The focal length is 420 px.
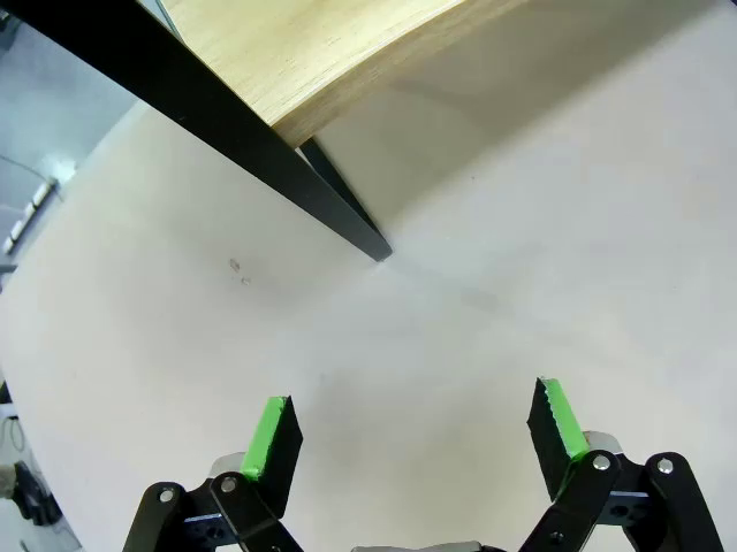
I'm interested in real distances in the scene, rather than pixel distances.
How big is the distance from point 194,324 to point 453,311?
171 mm

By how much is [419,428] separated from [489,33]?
26.3 centimetres

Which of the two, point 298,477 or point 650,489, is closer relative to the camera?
point 650,489

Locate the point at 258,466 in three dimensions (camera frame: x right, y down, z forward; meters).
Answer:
(-0.029, 0.047, 0.098)

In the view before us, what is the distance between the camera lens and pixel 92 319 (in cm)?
28.6

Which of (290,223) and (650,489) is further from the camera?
(290,223)

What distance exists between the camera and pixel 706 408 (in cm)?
19.6

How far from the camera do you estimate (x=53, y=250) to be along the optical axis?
0.303 m

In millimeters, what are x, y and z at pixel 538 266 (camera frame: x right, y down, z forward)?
(96, -9, 227)

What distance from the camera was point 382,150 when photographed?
251 millimetres

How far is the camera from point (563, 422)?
104 mm

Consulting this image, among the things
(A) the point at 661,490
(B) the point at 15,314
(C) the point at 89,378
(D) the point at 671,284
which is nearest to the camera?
(A) the point at 661,490

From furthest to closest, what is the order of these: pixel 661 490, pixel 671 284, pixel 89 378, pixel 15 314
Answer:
1. pixel 15 314
2. pixel 89 378
3. pixel 671 284
4. pixel 661 490

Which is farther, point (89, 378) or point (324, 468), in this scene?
point (89, 378)

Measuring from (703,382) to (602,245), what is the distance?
114 millimetres

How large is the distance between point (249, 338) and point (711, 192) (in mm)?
322

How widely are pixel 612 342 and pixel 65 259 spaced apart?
1.388ft

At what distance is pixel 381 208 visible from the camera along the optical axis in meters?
0.248

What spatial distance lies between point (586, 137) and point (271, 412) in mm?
236

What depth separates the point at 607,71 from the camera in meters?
0.227

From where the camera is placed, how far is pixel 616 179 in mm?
221

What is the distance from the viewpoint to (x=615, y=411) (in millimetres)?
210

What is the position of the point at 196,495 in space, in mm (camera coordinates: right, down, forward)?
(-45, 55, 91)
